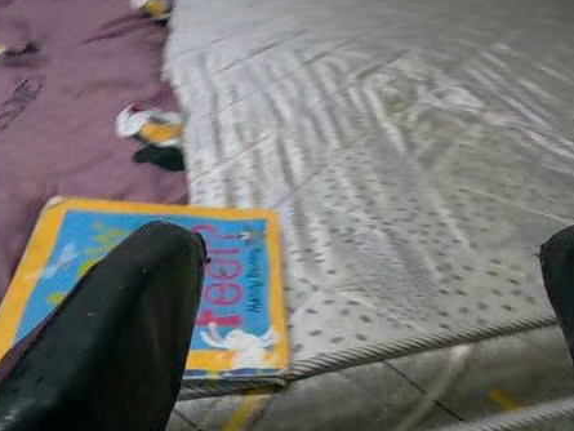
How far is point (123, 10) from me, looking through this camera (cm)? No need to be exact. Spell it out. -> eighty-seven centimetres
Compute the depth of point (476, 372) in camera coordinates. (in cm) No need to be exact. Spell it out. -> thirty-five centimetres
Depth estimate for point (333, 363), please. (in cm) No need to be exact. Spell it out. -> thirty-four centimetres
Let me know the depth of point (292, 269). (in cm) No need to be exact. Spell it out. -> forty-two centimetres
